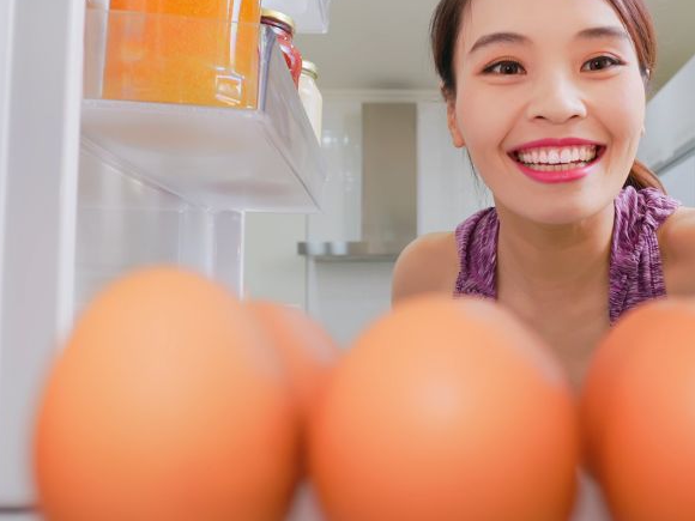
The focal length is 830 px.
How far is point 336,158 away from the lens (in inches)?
213

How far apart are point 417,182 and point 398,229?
0.33 m

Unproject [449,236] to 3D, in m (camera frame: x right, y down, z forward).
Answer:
(0.22, -0.05, 1.76)

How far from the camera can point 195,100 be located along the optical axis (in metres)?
0.71

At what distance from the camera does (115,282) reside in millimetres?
227

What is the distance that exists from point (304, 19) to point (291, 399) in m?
1.39

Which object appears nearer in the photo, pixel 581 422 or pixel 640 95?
pixel 581 422

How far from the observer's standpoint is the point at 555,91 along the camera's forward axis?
43.7 inches

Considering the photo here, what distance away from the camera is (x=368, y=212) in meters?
5.31

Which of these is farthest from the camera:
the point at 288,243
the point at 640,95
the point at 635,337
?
the point at 288,243

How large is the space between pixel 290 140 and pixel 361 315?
4.02m

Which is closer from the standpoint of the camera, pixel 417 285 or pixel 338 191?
pixel 417 285

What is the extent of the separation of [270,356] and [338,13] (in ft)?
13.0

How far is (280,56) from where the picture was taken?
864mm

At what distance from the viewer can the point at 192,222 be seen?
1.46m

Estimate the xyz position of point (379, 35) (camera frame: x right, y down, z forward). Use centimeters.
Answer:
(17, -115, 429)

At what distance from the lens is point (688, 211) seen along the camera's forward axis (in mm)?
1432

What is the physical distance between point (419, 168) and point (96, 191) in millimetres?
4534

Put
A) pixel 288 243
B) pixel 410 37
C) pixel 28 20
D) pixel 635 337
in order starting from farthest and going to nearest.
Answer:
pixel 288 243 > pixel 410 37 > pixel 28 20 > pixel 635 337

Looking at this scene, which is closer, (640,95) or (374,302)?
(640,95)

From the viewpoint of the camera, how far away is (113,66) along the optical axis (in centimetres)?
70

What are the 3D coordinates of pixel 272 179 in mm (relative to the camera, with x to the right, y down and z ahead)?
(-100, -114, 1192)
